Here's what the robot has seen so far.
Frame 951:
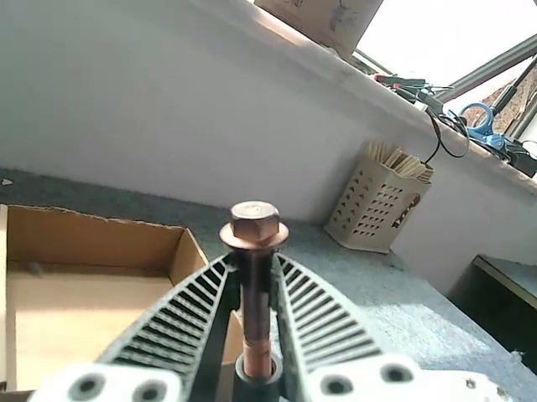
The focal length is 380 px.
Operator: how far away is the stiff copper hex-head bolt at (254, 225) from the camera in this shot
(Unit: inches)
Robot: 4.6
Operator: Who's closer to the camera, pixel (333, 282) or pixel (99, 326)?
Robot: pixel (99, 326)
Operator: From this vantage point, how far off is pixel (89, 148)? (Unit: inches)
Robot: 17.3
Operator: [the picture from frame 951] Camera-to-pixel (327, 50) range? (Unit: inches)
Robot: 19.0
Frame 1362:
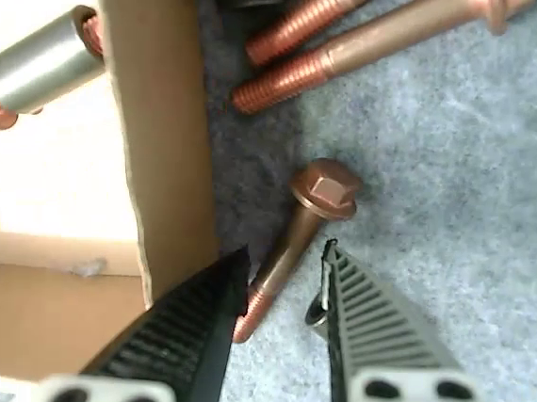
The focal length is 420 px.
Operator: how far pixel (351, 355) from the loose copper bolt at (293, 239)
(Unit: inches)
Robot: 2.0
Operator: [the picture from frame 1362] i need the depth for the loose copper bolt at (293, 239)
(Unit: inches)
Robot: 5.2
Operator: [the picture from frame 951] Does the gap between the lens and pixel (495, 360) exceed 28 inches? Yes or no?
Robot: No
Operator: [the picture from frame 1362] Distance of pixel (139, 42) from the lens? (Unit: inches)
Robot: 3.5
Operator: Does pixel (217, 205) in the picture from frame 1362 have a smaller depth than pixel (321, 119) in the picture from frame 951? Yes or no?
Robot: Yes
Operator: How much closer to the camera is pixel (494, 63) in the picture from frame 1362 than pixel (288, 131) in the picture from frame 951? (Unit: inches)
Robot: 17.4
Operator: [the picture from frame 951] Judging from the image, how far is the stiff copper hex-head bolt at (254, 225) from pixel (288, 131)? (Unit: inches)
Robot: 17.6
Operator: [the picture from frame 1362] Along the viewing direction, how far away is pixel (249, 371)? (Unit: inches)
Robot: 6.5
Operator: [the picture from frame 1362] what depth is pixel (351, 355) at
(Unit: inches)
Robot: 3.4
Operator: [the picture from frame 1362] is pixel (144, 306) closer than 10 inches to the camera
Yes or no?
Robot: Yes
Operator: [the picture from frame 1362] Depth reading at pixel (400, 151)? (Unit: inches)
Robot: 4.8
